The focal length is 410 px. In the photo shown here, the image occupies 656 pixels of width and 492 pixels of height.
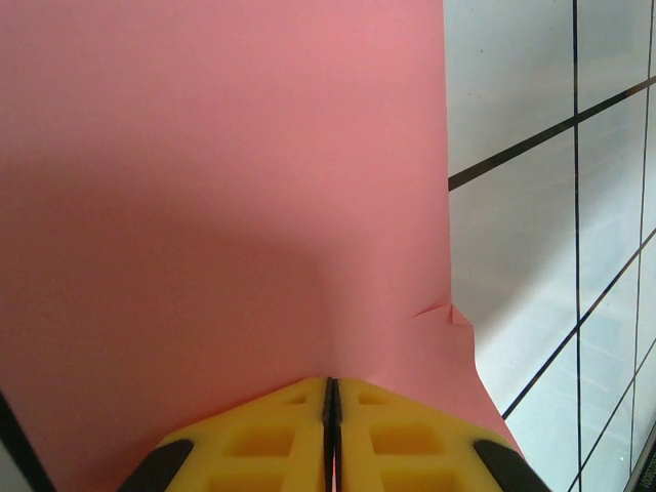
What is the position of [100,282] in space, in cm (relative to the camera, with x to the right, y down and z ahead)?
(-3.4, 0.5, 6.1)

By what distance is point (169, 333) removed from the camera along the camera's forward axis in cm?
6.9

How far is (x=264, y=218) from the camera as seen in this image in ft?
0.26

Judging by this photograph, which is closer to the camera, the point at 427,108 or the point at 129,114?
the point at 129,114

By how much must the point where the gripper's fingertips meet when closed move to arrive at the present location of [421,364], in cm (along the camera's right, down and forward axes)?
(2.6, -0.1, 2.1)

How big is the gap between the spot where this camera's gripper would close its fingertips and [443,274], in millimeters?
48

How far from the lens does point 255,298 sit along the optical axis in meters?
0.08

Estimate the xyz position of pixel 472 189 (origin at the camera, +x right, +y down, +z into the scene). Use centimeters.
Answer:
(4.4, -1.8, 12.3)

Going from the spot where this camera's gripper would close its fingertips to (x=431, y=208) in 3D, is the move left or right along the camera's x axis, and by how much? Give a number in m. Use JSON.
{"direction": "right", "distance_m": 0.027}

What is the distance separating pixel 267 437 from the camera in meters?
0.07

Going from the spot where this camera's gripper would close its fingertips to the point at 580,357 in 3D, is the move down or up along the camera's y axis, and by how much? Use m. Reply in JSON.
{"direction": "down", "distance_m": 0.023}

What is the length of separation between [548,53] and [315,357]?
136 millimetres

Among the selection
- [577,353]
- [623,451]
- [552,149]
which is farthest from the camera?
[623,451]

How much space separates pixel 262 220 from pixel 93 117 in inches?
1.27

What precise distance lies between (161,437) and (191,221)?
3.8 centimetres

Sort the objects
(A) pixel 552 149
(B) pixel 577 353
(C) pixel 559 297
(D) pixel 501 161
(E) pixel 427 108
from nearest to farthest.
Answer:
(E) pixel 427 108 → (D) pixel 501 161 → (A) pixel 552 149 → (C) pixel 559 297 → (B) pixel 577 353

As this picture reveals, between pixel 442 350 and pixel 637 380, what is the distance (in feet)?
0.89

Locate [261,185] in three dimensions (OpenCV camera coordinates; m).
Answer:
(-0.012, -0.012, 0.077)

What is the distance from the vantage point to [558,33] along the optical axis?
146mm

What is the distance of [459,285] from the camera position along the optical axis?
0.13 meters

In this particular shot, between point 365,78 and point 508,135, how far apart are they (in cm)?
6.7

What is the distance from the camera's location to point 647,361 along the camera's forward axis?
0.31 metres

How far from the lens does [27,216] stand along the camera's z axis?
54 millimetres

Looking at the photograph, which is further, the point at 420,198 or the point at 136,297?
the point at 420,198

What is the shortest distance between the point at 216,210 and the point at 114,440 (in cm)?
4.1

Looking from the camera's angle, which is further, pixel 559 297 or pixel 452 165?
pixel 559 297

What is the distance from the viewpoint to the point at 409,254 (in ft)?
0.35
